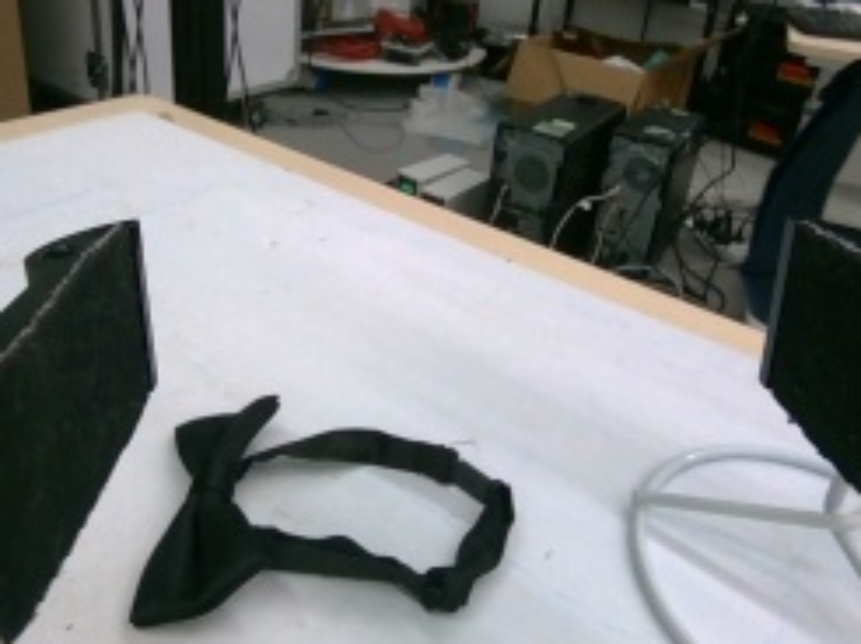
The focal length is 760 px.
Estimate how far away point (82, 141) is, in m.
0.62
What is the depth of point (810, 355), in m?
0.09
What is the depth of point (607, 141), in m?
1.76
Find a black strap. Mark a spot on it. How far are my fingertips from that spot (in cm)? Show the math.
Where the fingertips would meet: pixel (439, 273), depth ≈ 11.2 cm
Black strap: pixel (215, 551), depth ≈ 24.8 cm
Ahead = object depth - fingertip depth = 24.8 - 11.2 = 13.6 cm
Right of the fingertips ≈ -6.2 cm
Down from the fingertips ≈ 9.9 cm
Straight-line distance = √(ahead² + right² + down²) = √(13.6² + (-6.2)² + 9.9²) = 17.9 cm
